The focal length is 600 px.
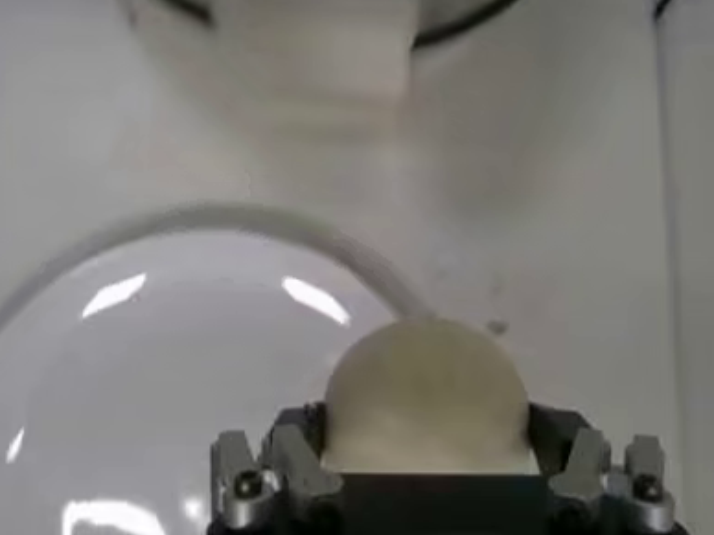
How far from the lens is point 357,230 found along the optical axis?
41.8 centimetres

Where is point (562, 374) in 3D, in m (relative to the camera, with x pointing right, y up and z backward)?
(0.148, -0.077, -0.424)

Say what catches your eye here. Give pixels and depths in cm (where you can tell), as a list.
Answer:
- plate (155, 431): 38.8 cm
- baozi (424, 398)

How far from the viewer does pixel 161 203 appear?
40.7 centimetres

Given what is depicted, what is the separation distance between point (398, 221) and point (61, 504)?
0.28 metres

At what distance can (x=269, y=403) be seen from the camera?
39.7 cm

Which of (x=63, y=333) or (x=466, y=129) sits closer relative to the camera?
(x=63, y=333)

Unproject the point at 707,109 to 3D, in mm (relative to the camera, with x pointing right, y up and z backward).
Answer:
(276, 125, -455)

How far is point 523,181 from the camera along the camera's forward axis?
43.8 centimetres

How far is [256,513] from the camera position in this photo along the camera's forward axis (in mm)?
144

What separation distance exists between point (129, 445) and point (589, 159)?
14.88 inches

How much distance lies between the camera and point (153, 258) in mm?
393

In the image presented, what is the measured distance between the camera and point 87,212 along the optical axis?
0.40m

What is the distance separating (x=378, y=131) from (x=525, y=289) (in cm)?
15.5

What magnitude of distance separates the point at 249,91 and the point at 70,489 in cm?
28.1

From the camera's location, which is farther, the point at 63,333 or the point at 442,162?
the point at 442,162

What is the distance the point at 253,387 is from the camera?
397mm
